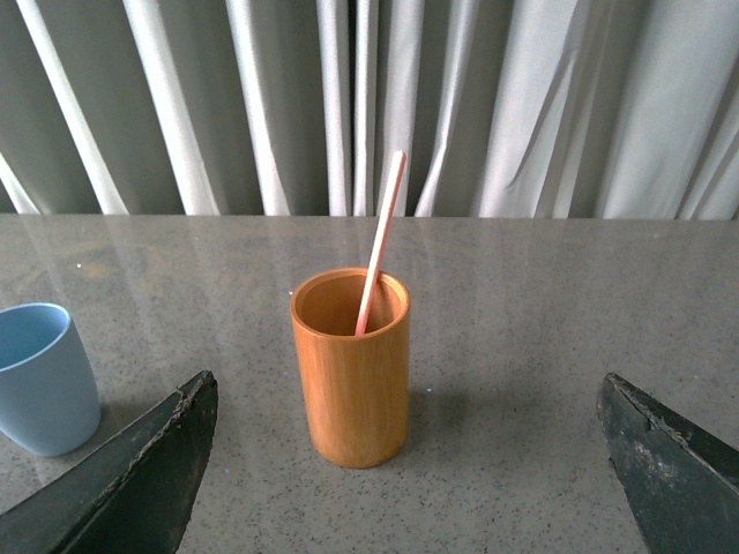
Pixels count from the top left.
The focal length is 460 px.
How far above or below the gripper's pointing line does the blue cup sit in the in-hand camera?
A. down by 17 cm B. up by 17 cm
A
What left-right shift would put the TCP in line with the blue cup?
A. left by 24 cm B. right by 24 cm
A
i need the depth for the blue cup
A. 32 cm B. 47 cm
A
